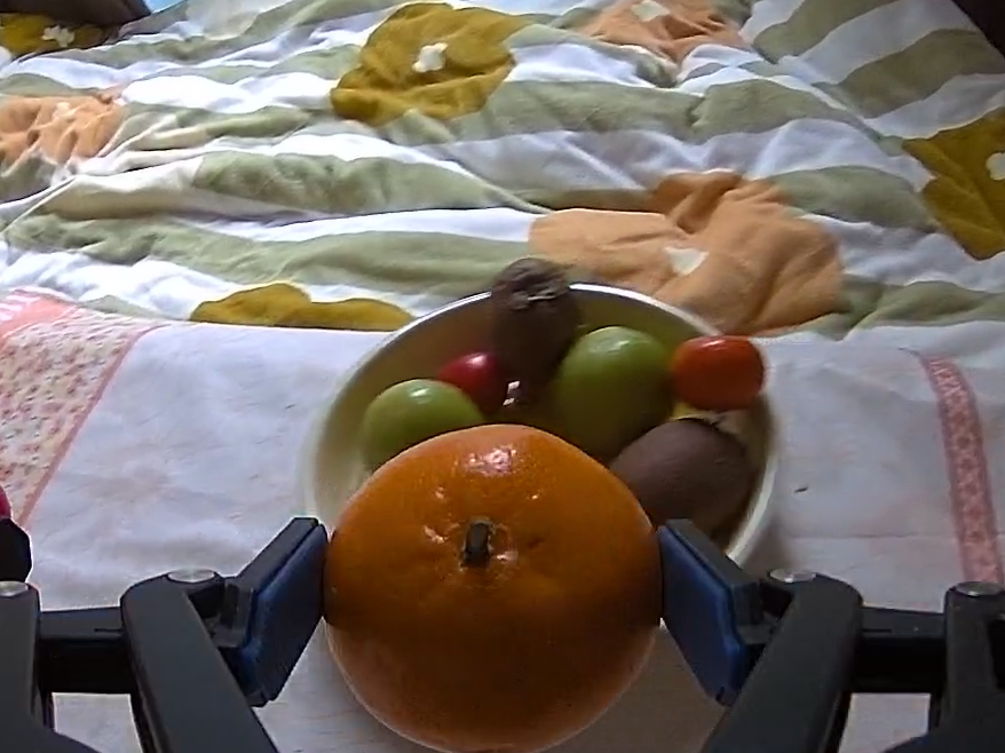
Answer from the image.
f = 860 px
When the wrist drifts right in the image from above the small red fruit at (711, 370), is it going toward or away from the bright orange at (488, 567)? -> Away from.
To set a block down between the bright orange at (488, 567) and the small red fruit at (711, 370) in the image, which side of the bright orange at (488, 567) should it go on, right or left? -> Right.
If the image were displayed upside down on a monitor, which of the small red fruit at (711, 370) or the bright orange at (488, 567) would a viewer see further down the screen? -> The small red fruit.
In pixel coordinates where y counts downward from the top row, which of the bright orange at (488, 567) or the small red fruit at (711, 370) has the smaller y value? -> The small red fruit.
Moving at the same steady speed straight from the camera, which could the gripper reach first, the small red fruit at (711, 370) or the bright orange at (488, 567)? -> The bright orange.
